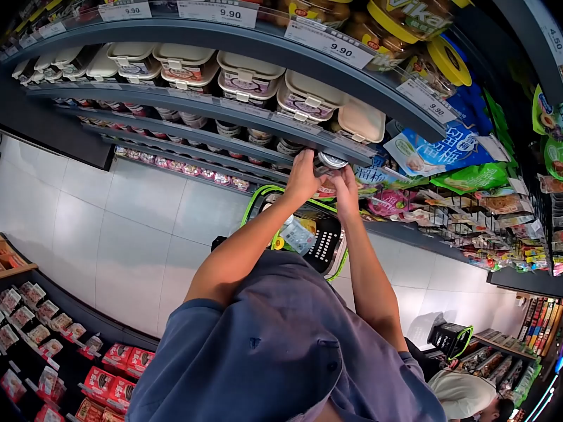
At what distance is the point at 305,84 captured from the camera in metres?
0.296

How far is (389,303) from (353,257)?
0.423 feet

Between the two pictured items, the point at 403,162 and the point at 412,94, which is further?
the point at 403,162

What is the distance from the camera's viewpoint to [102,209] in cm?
113.1

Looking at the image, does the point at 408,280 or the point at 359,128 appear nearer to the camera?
the point at 359,128

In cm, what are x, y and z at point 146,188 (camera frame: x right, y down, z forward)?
(-92.4, -15.1, 126.7)

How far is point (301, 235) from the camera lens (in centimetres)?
138.2

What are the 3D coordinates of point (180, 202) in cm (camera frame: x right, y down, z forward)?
(-66.6, -5.4, 131.9)

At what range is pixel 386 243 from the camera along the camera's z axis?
1.605 metres

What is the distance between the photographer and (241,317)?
25.3cm

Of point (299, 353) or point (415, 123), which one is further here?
point (415, 123)

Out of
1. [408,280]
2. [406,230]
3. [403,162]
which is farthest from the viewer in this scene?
[408,280]

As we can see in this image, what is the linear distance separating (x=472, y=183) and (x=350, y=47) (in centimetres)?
49.9

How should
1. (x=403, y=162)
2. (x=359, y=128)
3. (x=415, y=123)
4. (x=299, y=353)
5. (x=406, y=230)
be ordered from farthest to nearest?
1. (x=406, y=230)
2. (x=403, y=162)
3. (x=359, y=128)
4. (x=415, y=123)
5. (x=299, y=353)

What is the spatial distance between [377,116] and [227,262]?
0.419 metres

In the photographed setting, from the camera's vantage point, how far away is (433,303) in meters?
1.819

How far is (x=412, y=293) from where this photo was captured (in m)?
1.684

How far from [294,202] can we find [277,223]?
0.062 meters

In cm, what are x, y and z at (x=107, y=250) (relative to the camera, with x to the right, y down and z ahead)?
(-122.4, 27.7, 113.9)

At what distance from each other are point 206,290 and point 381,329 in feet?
1.091

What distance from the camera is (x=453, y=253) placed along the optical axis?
5.819ft

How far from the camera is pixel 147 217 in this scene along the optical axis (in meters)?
1.231

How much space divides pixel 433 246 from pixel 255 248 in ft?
6.468
